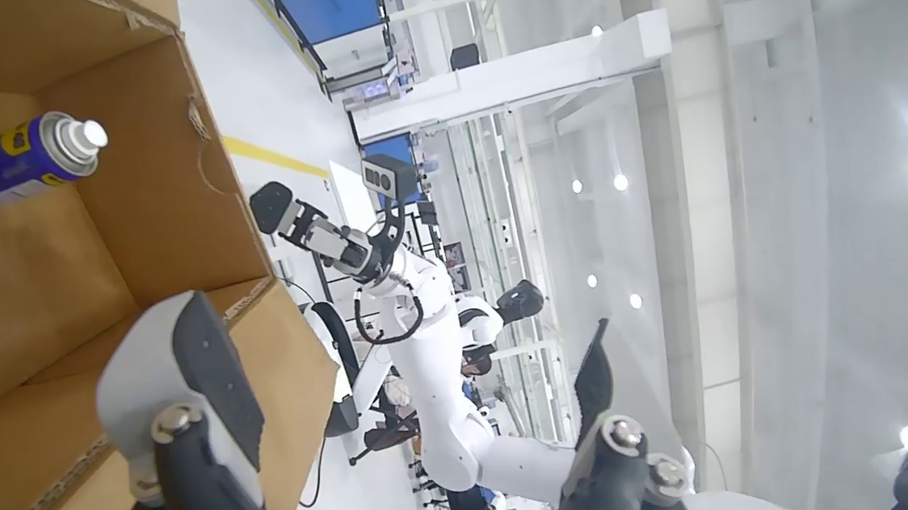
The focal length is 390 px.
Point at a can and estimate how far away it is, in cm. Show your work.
Location: (51, 150)
Edges: (26, 122), (54, 185)
Span in pixels = √((54 − 26)² + (185 − 122)²) = 69 px
Actual span ≈ 4.1 cm
Depth = focal length × actual span ÷ span in pixels = 390 × 4.1 ÷ 69 = 23.2 cm
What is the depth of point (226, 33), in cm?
259.8
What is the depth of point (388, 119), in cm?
583.0
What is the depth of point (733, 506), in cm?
35.0
